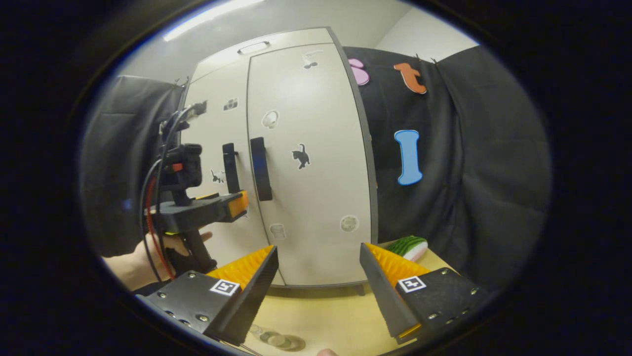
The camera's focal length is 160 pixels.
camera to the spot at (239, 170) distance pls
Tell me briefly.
Looks like 33.0 centimetres.
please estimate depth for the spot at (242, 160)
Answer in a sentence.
It's roughly 32.7 centimetres from the lens.
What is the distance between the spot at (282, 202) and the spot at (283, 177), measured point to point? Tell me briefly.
Around 6.3 centimetres.
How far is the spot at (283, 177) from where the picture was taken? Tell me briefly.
Estimated at 33.0 centimetres.
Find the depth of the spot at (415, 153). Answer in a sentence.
I'd say 66.2 centimetres.
